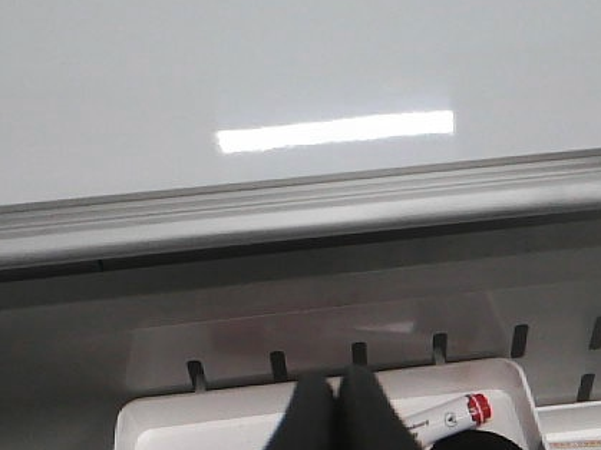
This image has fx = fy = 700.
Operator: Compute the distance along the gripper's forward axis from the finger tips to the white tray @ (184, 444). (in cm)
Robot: 19.6
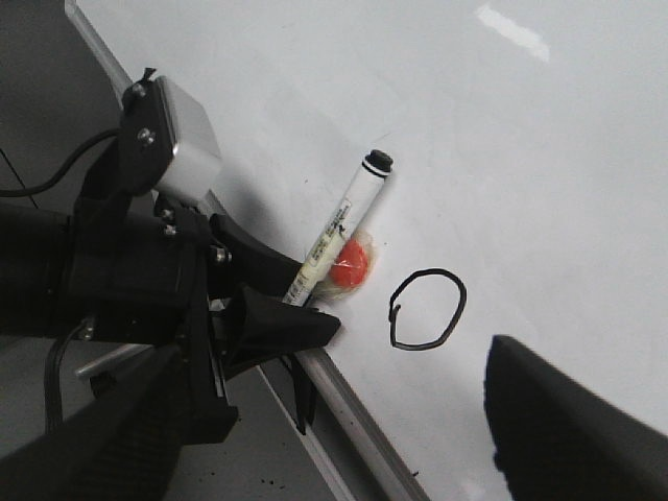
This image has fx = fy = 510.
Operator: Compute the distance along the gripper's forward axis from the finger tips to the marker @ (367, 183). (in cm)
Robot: 15.5
